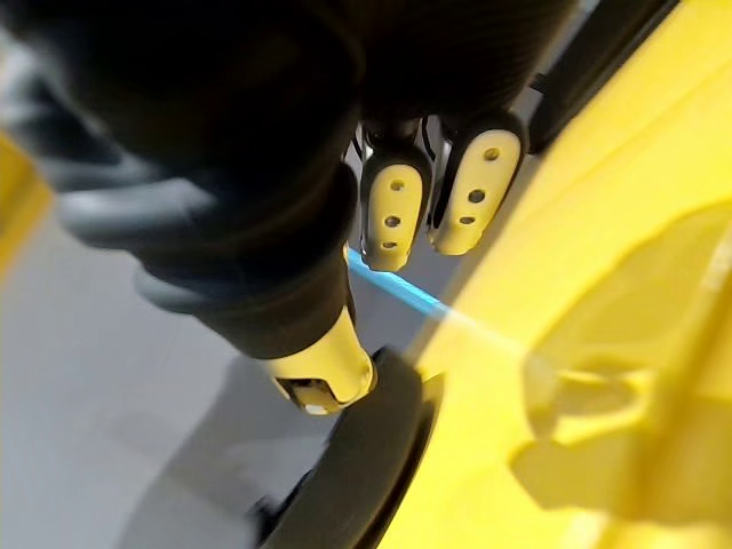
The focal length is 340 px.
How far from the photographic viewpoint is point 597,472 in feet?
0.292

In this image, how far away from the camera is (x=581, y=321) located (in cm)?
13.1

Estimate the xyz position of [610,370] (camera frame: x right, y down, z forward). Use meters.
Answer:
(0.078, 0.025, 0.105)

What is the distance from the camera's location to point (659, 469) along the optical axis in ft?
0.256

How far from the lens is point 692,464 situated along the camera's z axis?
0.235ft

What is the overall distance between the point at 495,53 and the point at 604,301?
104 mm

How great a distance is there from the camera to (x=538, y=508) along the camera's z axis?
98mm

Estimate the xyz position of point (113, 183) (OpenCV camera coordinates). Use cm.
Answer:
(-3.6, -1.6, 5.2)

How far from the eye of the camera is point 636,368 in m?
0.098

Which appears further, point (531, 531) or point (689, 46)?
point (689, 46)

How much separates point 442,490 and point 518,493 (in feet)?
0.156

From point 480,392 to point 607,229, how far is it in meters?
0.094

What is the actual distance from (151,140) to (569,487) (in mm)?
123

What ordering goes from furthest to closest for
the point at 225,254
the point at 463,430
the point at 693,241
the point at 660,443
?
the point at 463,430
the point at 693,241
the point at 660,443
the point at 225,254

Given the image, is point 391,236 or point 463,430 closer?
point 391,236

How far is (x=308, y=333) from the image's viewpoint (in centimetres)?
8.2

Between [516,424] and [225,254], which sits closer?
[225,254]

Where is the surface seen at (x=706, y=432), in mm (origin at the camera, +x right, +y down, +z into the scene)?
(77, 32, 73)

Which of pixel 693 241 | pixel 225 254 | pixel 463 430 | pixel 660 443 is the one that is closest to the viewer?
pixel 225 254

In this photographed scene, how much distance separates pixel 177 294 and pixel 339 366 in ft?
0.157

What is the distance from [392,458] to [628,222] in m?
0.149

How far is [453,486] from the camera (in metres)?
0.143

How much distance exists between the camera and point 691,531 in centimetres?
6.4
